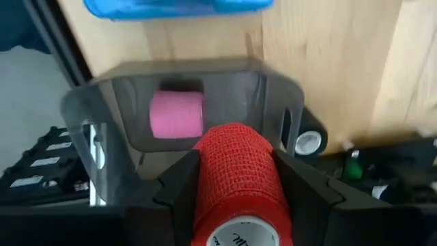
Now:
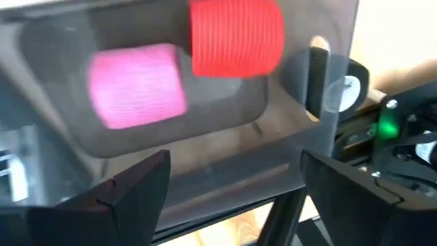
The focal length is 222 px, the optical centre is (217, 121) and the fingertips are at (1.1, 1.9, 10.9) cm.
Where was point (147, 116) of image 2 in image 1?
[177, 134]
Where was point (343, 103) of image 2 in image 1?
[306, 149]
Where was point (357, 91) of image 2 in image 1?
[317, 143]
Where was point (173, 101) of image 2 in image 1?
[195, 128]
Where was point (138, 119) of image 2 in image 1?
[172, 135]
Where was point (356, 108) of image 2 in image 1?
[317, 154]
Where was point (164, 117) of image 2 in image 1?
[187, 136]
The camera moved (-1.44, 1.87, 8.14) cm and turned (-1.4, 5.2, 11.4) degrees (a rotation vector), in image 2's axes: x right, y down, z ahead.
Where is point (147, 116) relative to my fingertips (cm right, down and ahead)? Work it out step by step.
In image 1: (177, 134)
Lens distortion: small
Without the rotation = (177, 134) rotated by (1.4, -5.2, -11.4) degrees = (159, 139)
Disparity in y = 139 - 116 = 23 px
Pixels from centre = 139 - 121 = 18 px
Depth = (focal length · move down - pixels from centre · move ahead) / disparity = (222 · 1.87 - 18 · 8.14) / 23 = (415.14 - 146.52) / 23 = 268.62 / 23 = 11.7 cm
Right of the camera = (x - centre x) · depth / focal length = (147 - 217) · 11.7 / 222 = -3.7 cm
Down from the camera = (y - centre y) · depth / focal length = (116 - 121) · 11.7 / 222 = -0.3 cm
From the fingertips = (right, down, depth) - fingertips = (-3.7, -0.3, 11.7) - (1.1, 1.9, 10.9) = (-4.8, -2.2, 0.8) cm
Would the fingertips close on that exact spot? maybe
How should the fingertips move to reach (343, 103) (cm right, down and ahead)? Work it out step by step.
In image 1: (306, 149)
Lens distortion: small
Without the rotation = (306, 149) rotated by (1.4, -5.2, -11.4) degrees = (286, 127)
Disparity in x = 286 - 343 = -57 px
Pixels from centre = 286 - 217 = 69 px
Depth = (focal length · move right - pixels from centre · move ahead) / disparity = (222 · (-1.44) - 69 · 8.14) / (-57) = (-319.68 - 561.66) / (-57) = -881.34 / (-57) = 15.5 cm
Right of the camera = (x - centre x) · depth / focal length = (343 - 217) · 15.5 / 222 = 8.8 cm
Down from the camera = (y - centre y) · depth / focal length = (103 - 121) · 15.5 / 222 = -1.3 cm
From the fingertips = (right, down, depth) - fingertips = (8.8, -1.3, 15.5) - (1.1, 1.9, 10.9) = (7.7, -3.2, 4.6) cm
Would the fingertips close on that exact spot? no
